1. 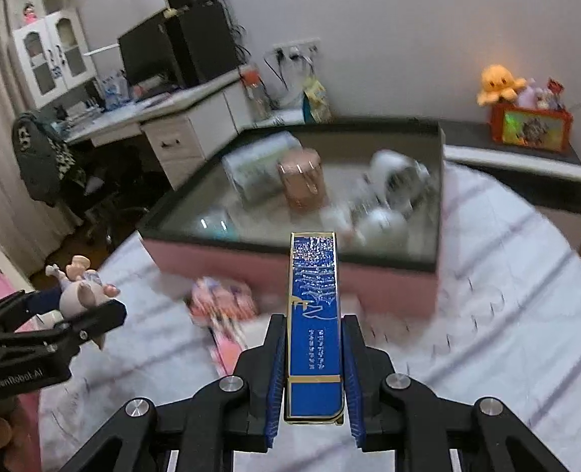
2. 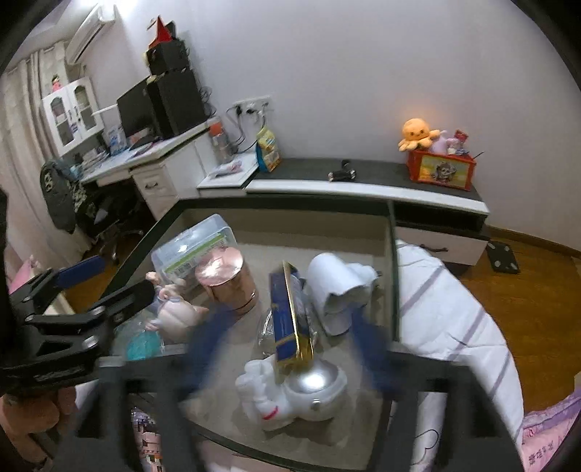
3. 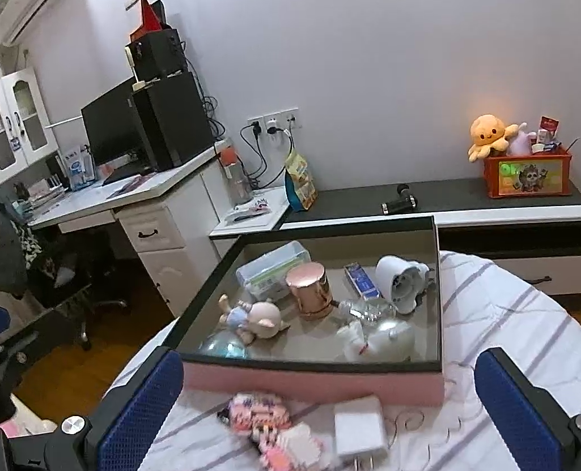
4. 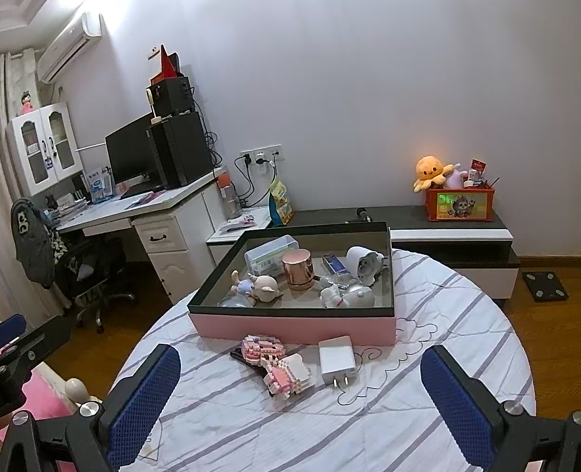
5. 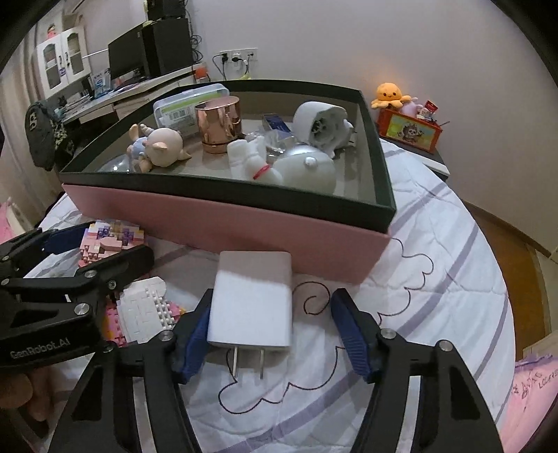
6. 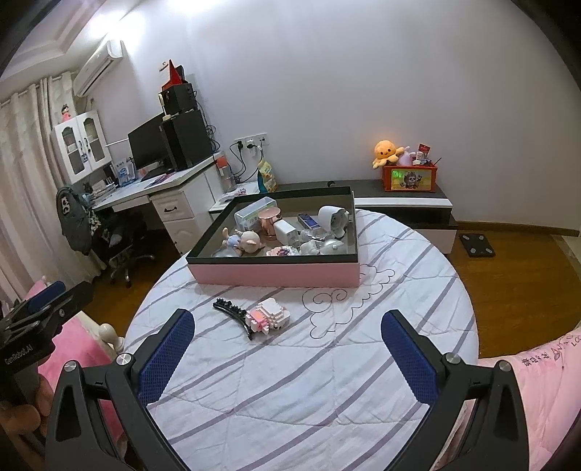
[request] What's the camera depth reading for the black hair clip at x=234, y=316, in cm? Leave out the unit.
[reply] 30.3
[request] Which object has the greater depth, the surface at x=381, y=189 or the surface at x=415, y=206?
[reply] surface at x=381, y=189
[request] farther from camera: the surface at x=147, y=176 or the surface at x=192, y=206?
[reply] surface at x=147, y=176
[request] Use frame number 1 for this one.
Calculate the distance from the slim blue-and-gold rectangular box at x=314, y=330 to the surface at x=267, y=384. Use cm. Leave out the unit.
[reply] 2.9
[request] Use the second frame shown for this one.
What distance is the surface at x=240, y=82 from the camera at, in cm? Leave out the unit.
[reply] 98.5
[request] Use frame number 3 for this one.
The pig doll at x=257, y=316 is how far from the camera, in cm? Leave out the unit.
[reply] 36.9
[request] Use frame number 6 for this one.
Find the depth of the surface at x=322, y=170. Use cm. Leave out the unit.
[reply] 142.6
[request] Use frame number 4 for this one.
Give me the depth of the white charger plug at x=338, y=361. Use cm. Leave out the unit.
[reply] 29.3
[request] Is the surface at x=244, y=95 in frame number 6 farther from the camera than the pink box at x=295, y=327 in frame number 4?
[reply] yes
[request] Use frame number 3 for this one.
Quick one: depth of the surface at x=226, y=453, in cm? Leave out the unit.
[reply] 26.9
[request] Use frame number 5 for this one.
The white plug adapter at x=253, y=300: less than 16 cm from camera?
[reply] yes
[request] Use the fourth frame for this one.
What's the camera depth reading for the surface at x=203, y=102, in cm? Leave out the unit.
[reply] 150.1
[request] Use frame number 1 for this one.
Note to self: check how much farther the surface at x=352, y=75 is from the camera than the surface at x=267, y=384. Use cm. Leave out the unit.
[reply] 115.9
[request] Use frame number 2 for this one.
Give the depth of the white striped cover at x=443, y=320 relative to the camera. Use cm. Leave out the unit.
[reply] 16.1
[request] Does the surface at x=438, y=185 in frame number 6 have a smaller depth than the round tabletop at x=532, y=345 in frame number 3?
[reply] no
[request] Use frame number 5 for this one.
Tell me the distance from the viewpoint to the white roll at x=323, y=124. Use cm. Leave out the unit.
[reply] 16.9
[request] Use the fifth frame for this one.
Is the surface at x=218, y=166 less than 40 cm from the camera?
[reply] yes
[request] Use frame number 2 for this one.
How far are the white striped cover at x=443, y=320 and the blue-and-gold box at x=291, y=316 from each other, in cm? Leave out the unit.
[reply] 14.5
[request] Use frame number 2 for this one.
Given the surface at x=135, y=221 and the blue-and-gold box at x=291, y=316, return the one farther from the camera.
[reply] surface at x=135, y=221
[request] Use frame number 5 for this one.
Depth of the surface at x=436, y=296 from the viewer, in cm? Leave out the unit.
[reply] 10.8
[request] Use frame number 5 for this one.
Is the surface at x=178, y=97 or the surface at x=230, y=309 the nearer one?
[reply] surface at x=230, y=309
